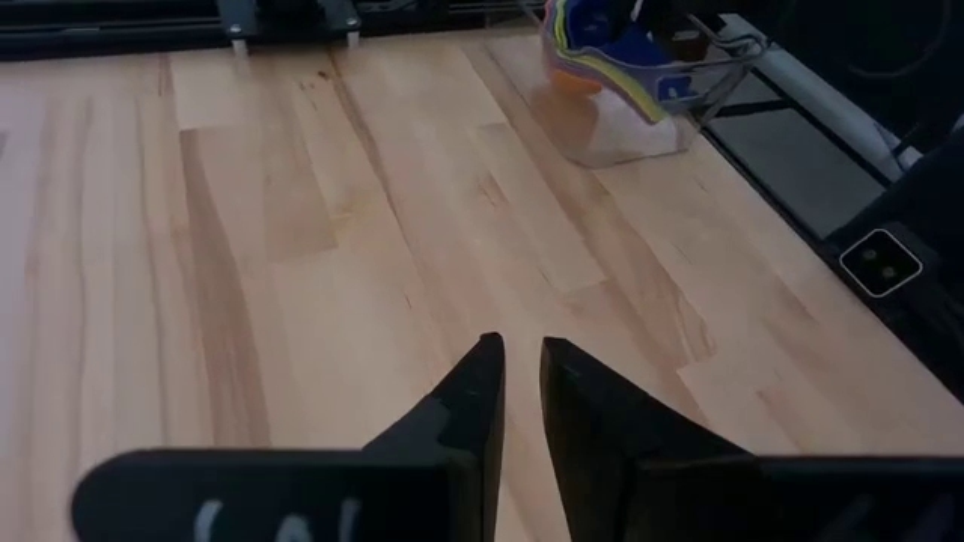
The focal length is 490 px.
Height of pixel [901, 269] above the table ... 40 mm.
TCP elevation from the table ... 182 mm.
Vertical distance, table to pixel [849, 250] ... 24 mm.
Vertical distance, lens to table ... 279 mm.
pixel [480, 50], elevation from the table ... 0 mm.
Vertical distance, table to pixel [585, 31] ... 76 mm.
